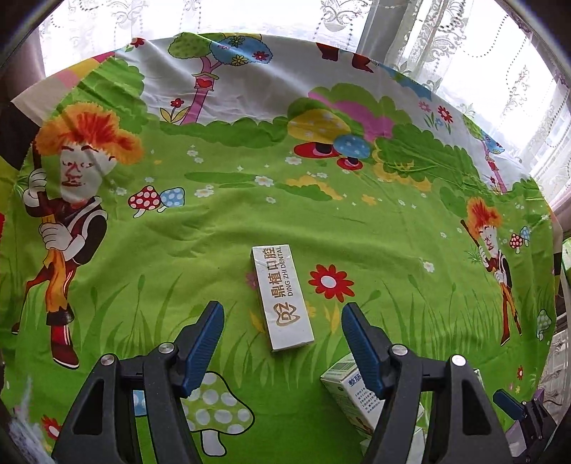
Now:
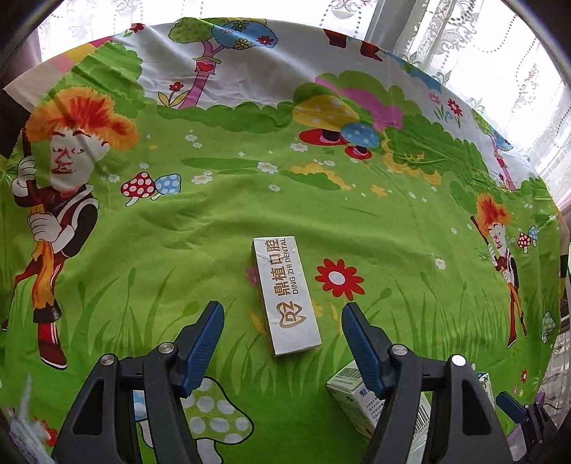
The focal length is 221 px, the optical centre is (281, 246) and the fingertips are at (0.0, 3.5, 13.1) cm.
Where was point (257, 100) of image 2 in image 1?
[253, 115]
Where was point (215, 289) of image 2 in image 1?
[217, 293]
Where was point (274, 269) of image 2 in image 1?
[271, 274]
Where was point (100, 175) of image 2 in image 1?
[108, 188]
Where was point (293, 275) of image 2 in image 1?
[288, 279]
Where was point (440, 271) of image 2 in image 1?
[429, 274]
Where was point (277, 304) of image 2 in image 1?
[273, 305]
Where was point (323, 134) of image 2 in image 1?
[316, 147]
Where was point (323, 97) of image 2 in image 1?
[315, 111]
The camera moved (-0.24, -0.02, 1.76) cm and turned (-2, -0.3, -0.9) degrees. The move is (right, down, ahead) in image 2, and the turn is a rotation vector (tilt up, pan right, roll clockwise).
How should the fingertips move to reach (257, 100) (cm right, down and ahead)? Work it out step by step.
In image 1: (253, 115)
Lens distortion: too large to triangulate
Depth ≈ 22.7 cm
Right of the camera ≈ -3.0 cm
Down from the camera ≈ -18.1 cm
From the fingertips = (right, down, depth) - fingertips = (-3.0, -18.1, 22.7) - (0.0, 3.5, 13.1) = (-3.0, -21.6, 9.6) cm
Between the fingers? no
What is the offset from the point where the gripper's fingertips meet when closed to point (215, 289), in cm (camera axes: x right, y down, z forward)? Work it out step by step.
In image 1: (217, 293)
Lens distortion: small
With the camera's turn undone = (217, 293) rotated by (2, 0.3, 0.9) degrees = (218, 284)
Disparity in y = 284 - 289 = -5 px, too small to triangulate
Depth ≈ 14.4 cm
Right of the camera ≈ -4.5 cm
Down from the camera ≈ 2.9 cm
From the fingertips = (right, down, depth) - fingertips = (-4.5, 2.9, 14.4) - (0.0, 3.5, 13.1) = (-4.5, -0.6, 1.3) cm
Between the fingers? maybe
